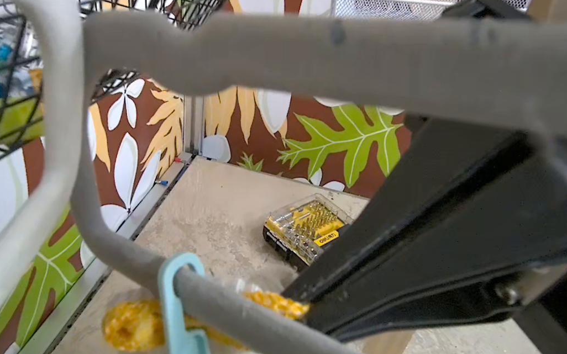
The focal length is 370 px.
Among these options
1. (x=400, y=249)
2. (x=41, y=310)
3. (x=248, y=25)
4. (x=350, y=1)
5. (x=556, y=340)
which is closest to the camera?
(x=248, y=25)

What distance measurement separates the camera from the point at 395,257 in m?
0.091

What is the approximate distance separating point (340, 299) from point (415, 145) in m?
0.042

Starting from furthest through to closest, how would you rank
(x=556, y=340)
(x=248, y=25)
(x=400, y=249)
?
1. (x=556, y=340)
2. (x=400, y=249)
3. (x=248, y=25)

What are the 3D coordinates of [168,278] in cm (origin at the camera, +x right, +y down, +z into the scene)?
(-3.0, 2.5, 9.3)

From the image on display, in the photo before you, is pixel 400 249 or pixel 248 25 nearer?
pixel 248 25

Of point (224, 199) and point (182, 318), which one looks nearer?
point (182, 318)

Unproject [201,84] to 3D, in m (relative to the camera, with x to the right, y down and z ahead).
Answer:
(-0.017, -0.017, 0.076)

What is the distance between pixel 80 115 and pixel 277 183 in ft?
1.838

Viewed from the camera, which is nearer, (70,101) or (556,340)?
(70,101)

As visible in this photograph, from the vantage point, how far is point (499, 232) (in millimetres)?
85

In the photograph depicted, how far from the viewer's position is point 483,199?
0.288ft

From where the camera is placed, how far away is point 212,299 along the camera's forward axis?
0.288 ft

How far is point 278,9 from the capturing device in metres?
0.609

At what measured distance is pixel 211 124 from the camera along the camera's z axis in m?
0.727

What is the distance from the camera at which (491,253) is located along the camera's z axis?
8.4 centimetres

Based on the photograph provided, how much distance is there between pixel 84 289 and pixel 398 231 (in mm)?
421

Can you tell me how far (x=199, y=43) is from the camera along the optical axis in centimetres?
7.3

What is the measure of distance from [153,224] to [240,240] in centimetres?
12.2

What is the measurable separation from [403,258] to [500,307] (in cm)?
4.6

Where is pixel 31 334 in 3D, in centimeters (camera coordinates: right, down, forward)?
(-26.3, 15.4, 35.9)

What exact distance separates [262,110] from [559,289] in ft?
2.006

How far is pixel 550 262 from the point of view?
8.6 centimetres
